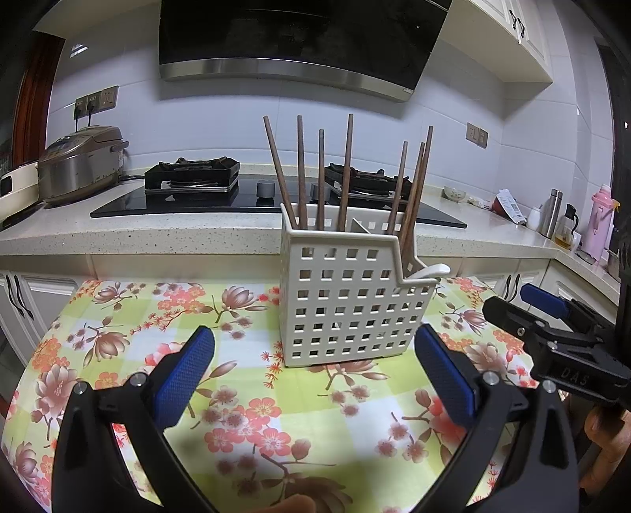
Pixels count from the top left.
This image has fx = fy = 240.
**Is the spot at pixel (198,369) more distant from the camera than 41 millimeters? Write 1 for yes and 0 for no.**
1

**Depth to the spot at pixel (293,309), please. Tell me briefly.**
Maybe 195 millimeters.

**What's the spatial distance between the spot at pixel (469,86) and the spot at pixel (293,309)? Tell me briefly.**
Estimated: 1355 millimeters.

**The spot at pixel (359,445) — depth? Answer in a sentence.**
It's roughly 157 millimeters from the lens.

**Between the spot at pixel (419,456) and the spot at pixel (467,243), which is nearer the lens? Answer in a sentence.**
The spot at pixel (419,456) is the nearer one.

